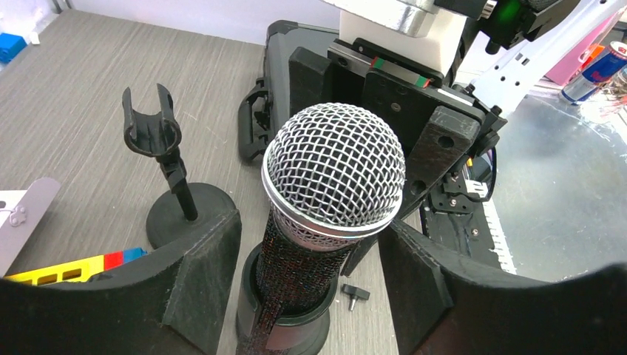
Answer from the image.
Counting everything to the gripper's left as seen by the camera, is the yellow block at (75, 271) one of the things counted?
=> yes
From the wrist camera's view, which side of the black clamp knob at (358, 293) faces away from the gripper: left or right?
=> right
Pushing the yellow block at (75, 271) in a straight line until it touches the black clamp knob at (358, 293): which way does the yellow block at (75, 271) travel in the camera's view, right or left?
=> right
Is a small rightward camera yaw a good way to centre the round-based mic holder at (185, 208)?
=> no
